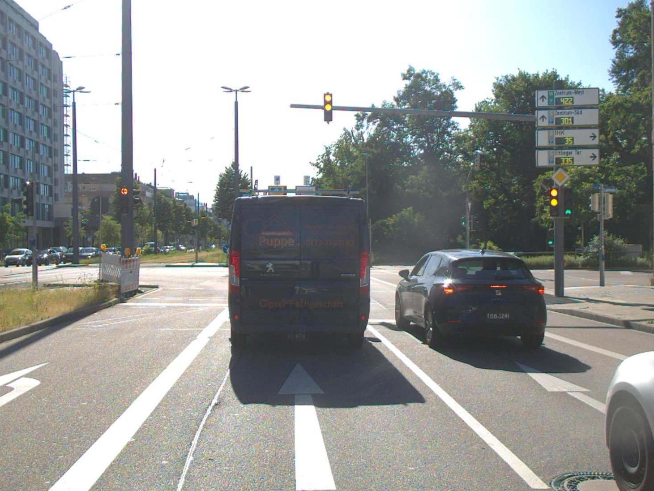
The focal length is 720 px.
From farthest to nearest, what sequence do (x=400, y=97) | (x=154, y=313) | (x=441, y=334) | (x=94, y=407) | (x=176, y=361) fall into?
1. (x=400, y=97)
2. (x=154, y=313)
3. (x=441, y=334)
4. (x=176, y=361)
5. (x=94, y=407)

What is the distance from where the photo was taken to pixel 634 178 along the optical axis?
4826cm

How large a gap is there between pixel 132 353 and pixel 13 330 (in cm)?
277

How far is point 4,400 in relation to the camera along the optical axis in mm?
6952

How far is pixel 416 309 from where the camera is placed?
1239cm

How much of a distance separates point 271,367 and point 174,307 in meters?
9.41

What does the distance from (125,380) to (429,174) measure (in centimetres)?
5573

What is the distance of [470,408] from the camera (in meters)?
6.96

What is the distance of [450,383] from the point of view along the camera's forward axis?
8146mm

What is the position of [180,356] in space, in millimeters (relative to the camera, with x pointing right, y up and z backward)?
(-1995, -1441, -9816)

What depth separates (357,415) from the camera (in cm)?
678

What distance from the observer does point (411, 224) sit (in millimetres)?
57737

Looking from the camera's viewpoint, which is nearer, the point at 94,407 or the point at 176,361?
the point at 94,407

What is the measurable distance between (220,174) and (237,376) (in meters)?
52.1

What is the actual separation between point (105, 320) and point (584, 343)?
9067 mm

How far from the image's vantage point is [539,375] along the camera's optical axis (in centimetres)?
859

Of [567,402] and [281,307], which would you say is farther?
[281,307]

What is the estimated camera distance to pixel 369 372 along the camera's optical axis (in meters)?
8.76

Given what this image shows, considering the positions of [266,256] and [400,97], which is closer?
[266,256]

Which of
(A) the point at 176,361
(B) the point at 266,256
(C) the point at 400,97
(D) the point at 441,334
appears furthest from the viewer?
(C) the point at 400,97

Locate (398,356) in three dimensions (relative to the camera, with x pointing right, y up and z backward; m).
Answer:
(0.98, -1.45, -9.95)

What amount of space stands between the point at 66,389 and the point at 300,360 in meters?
3.19

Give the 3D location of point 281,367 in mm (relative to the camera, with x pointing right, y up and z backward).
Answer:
(-574, -1462, -9097)
